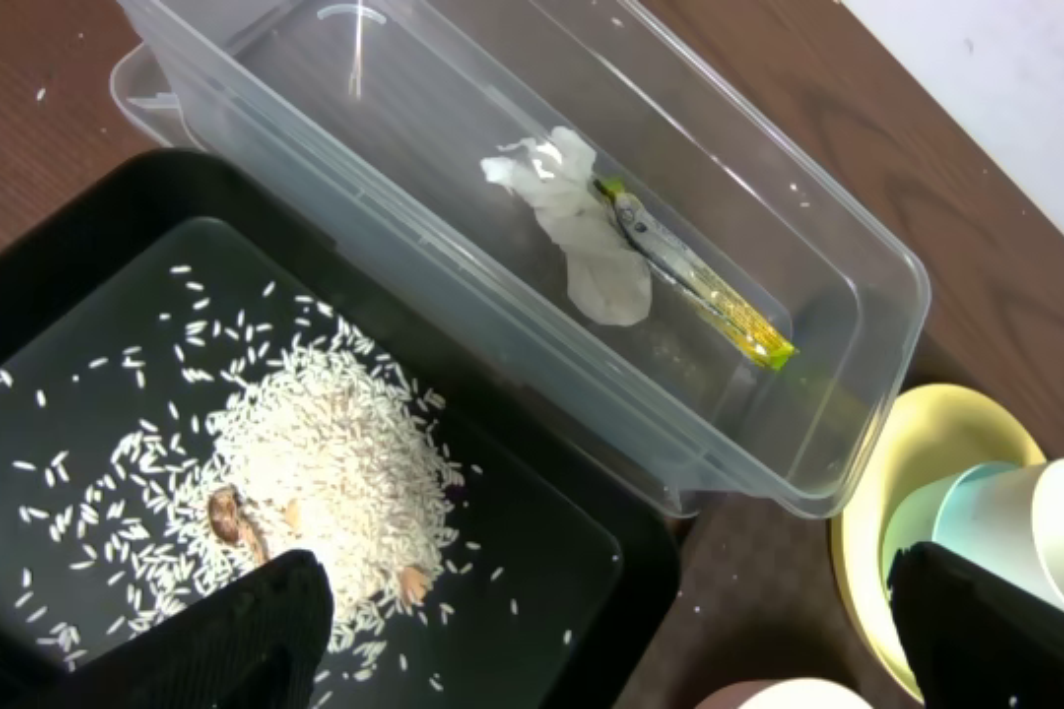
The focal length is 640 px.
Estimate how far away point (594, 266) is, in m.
0.299
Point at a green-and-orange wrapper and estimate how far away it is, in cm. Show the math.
Pixel: (704, 302)
Opposite edges: (601, 192), (783, 363)
Span in pixels = sqrt((783 - 601)**2 + (363 - 192)**2) = 250 px
True span ~ 12.7 cm
Depth = focal length * true span / span in pixels = 640 * 12.7 / 250 = 32.5 cm
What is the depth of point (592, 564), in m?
0.301
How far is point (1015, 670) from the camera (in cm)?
6.8
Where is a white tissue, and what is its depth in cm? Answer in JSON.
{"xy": [572, 219], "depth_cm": 29.8}
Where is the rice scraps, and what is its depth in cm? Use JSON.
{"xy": [328, 463], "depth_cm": 26.3}
